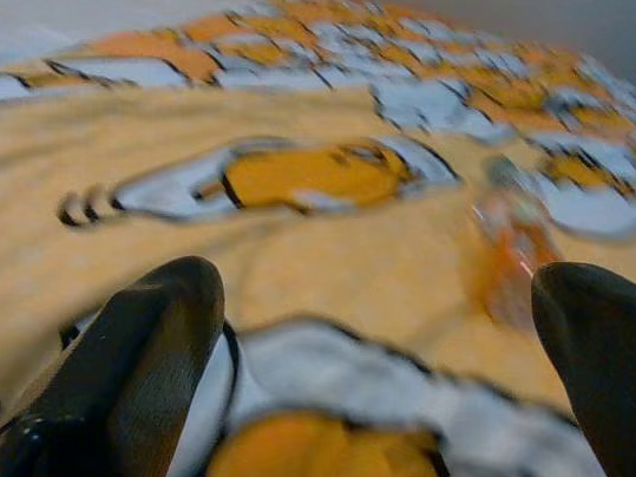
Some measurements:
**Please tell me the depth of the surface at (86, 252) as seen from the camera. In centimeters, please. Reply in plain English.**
I'd estimate 29.5 cm.

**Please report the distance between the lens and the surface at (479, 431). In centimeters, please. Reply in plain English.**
23.8 cm.

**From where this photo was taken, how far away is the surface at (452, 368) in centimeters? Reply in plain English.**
That's 25.7 cm.

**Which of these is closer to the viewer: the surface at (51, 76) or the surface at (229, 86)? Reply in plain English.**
The surface at (51, 76) is the nearer one.

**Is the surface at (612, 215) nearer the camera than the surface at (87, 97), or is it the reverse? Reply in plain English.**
The surface at (612, 215) is closer to the camera.

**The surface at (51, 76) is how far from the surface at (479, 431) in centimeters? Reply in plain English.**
About 51.2 cm.

